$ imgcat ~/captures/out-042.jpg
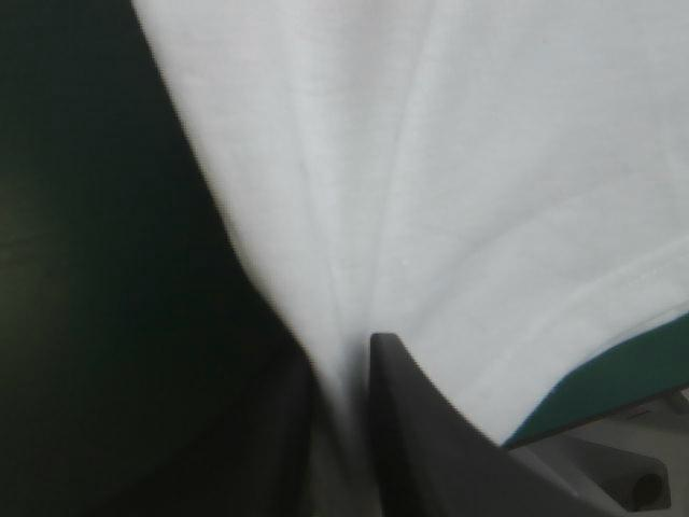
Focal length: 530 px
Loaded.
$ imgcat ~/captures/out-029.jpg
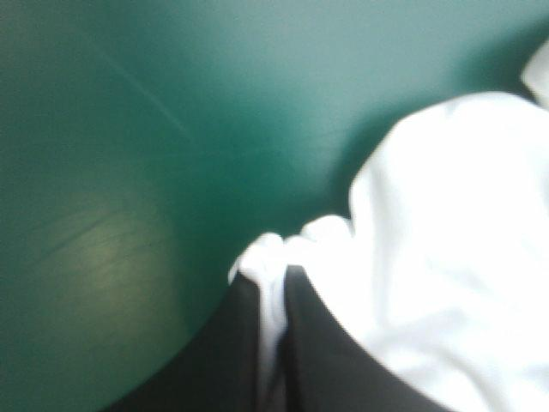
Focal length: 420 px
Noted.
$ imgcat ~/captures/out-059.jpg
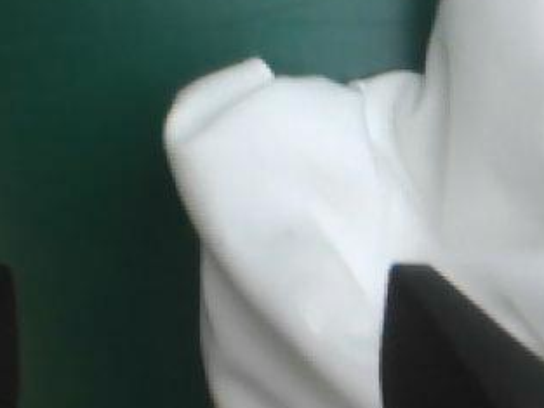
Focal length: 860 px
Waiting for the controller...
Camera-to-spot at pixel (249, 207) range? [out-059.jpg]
The depth of the spot at pixel (249, 207) is 6.6 inches.
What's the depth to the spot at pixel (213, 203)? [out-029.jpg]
The spot at pixel (213, 203) lies at roughly 7.0 inches from the camera.
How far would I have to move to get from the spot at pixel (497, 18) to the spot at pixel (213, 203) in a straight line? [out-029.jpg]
Measured in 3D, the distance from the spot at pixel (497, 18) to the spot at pixel (213, 203) is 5.2 inches.
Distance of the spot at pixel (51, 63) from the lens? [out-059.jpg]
Relative to the camera, the spot at pixel (51, 63) sits at a depth of 7.6 inches.
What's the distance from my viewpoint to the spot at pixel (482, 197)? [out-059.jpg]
The camera depth at the spot at pixel (482, 197) is 7.3 inches.
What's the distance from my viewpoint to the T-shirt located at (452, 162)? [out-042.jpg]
From the look of it, the T-shirt located at (452, 162) is 6.2 inches from the camera.
